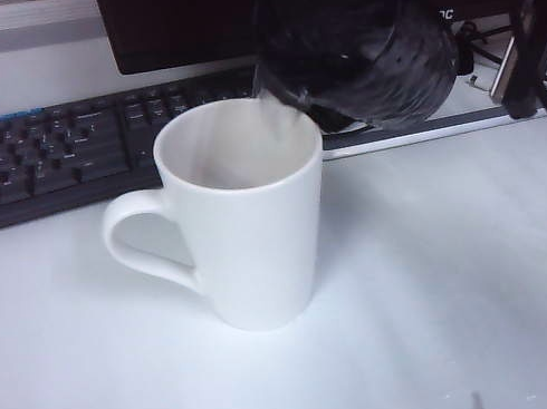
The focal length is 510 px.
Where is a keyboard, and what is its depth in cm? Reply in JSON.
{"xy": [42, 161], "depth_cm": 40.9}
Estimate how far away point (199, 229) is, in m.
0.259
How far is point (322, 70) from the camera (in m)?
0.232
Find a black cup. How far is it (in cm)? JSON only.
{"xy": [355, 44], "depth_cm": 22.5}
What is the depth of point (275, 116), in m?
0.289
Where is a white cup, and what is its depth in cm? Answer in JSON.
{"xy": [245, 227], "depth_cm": 25.2}
